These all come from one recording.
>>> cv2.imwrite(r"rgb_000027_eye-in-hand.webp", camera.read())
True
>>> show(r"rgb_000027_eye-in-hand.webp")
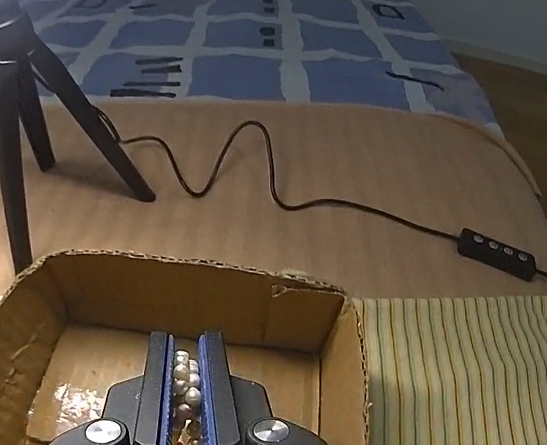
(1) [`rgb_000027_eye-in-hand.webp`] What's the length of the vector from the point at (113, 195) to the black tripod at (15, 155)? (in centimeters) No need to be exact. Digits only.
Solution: 10
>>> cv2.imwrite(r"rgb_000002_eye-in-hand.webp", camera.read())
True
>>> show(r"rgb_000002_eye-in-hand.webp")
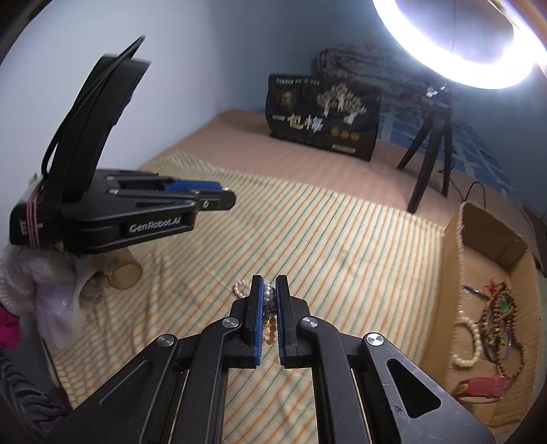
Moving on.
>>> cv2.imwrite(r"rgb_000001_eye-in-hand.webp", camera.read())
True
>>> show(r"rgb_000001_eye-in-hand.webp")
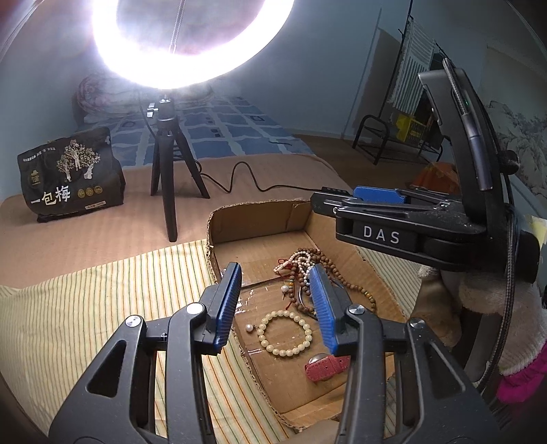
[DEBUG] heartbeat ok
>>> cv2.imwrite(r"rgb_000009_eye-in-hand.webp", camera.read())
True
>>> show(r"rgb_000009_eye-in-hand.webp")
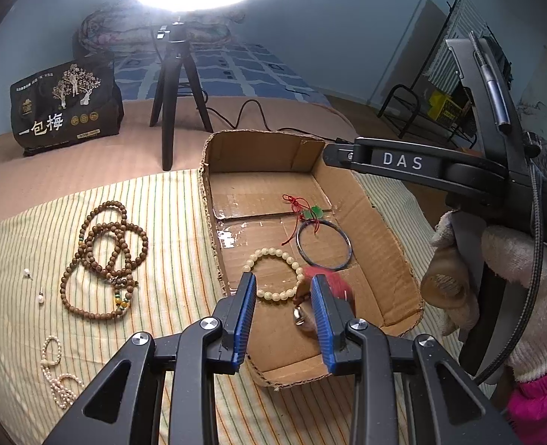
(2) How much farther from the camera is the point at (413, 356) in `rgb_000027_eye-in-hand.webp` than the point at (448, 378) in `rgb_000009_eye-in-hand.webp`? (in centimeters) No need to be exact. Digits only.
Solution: 21
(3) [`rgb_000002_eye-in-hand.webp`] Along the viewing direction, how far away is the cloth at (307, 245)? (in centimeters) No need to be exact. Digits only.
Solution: 24
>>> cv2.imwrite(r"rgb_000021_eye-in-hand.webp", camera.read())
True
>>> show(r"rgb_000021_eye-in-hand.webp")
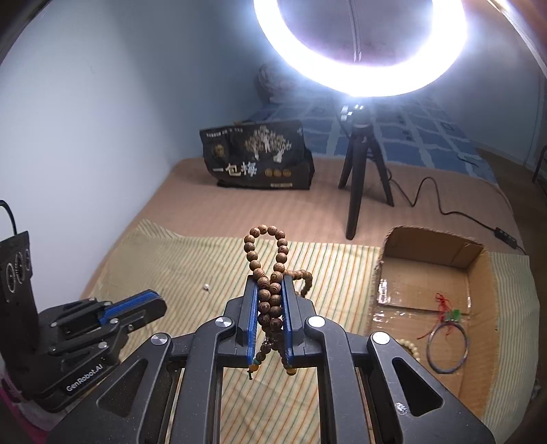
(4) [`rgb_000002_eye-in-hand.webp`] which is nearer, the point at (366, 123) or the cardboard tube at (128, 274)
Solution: cardboard tube at (128, 274)
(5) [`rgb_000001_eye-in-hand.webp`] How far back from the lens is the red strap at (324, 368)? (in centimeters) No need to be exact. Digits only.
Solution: 14
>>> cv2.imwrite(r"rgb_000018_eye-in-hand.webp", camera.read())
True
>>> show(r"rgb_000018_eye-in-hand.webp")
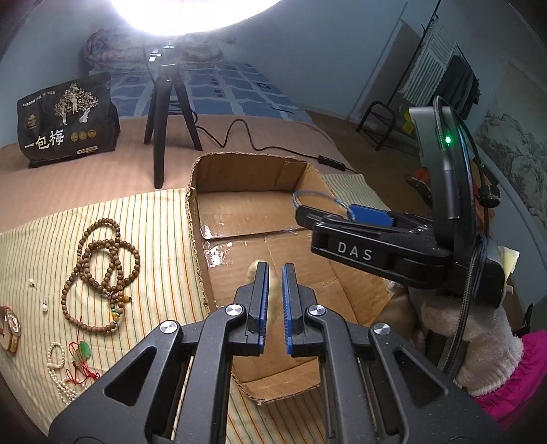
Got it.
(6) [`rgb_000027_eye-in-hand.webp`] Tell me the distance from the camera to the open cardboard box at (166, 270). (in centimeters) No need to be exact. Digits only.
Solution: 21
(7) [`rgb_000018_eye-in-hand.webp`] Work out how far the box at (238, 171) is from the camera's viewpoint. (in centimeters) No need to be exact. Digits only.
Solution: 28
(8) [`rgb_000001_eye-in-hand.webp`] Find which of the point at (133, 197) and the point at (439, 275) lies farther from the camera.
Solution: point at (133, 197)
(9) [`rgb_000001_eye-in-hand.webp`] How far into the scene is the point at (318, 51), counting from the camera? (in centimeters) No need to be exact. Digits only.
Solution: 130
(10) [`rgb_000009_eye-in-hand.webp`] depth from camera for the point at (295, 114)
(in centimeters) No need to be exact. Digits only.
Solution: 48
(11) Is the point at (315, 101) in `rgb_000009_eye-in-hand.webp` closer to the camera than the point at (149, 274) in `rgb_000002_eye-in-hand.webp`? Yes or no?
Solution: no
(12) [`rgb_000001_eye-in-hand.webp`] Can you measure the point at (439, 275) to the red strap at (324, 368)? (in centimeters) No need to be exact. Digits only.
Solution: 12
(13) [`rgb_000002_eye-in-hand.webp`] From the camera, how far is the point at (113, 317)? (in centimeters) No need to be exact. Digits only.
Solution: 18
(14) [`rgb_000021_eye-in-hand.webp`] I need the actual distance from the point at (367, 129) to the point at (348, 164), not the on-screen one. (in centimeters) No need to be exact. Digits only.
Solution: 10
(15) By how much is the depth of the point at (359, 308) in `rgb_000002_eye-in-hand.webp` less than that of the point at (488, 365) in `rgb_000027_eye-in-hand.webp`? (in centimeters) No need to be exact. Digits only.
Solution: 7
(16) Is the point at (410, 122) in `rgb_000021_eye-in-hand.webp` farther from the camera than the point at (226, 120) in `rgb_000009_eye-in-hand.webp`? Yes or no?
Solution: yes
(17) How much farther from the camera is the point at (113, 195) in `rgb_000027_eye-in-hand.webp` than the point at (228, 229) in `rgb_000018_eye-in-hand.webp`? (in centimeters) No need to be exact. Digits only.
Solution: 9
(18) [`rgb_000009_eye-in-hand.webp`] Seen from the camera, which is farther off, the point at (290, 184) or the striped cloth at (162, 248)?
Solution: point at (290, 184)
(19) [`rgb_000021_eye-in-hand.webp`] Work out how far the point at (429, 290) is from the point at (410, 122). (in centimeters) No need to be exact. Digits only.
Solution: 71
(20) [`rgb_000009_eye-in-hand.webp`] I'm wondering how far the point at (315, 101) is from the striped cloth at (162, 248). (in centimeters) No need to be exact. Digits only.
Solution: 59
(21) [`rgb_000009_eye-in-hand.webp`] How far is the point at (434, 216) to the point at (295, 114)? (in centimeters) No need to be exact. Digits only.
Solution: 99
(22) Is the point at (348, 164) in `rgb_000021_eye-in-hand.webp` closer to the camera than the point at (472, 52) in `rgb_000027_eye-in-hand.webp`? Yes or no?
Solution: yes
